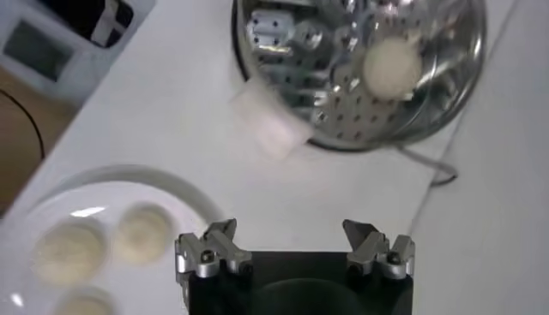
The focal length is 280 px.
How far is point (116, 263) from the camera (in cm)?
40.9
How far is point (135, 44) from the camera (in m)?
0.441
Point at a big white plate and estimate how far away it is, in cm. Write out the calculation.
Location: (141, 288)
Edge pixels: (103, 182), (103, 294)
Span in the image = 294 - 182 = 112 px
Real span: about 16.2 cm
Distance from the camera = focal length * real span / span in the image = 280 * 16.2 / 112 = 40.5 cm
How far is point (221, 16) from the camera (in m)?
0.473
